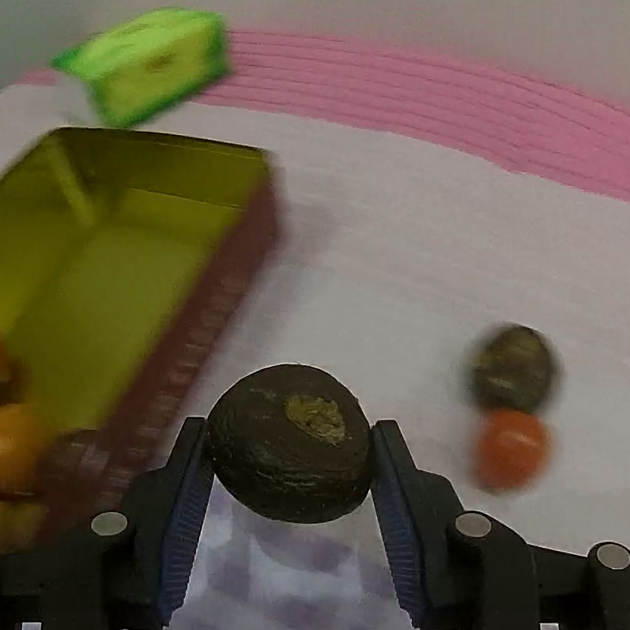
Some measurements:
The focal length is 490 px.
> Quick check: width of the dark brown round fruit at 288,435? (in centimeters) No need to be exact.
4 cm
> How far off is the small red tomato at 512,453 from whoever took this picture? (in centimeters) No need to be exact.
16 cm
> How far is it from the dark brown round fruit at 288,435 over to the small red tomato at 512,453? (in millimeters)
104 mm
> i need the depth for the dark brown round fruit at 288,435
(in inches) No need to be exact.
4 in
